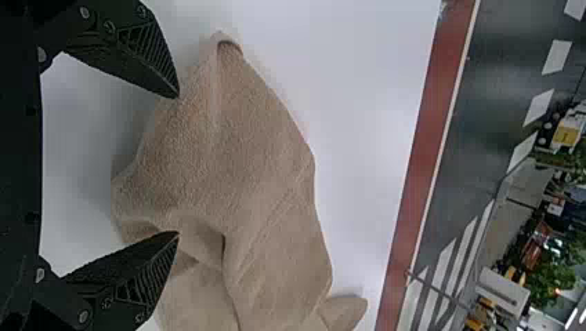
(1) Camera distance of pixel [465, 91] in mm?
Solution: Approx. 2868 mm
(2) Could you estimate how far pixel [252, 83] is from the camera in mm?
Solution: Approx. 237 mm
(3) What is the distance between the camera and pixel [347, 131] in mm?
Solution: Approx. 388 mm
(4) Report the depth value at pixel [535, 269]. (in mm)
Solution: Approx. 8663 mm
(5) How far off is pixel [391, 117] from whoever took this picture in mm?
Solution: Approx. 450 mm
